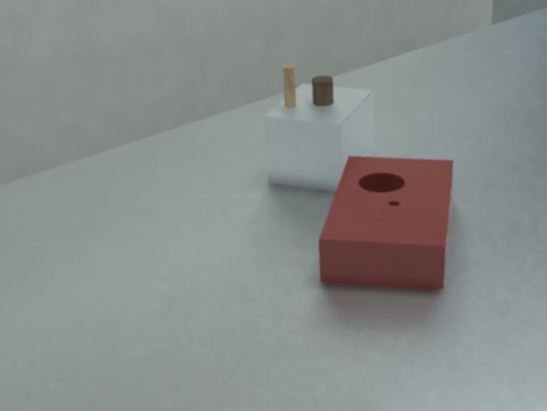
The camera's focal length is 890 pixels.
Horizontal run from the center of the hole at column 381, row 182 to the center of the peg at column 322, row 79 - 10.6 centimetres
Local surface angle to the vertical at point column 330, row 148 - 0 degrees
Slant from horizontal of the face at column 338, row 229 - 0 degrees
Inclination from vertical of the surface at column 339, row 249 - 0 degrees
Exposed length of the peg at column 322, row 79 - 2.0 centimetres
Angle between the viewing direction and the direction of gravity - 64 degrees
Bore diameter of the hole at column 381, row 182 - 3.3 centimetres
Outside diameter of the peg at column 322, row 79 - 1.7 centimetres
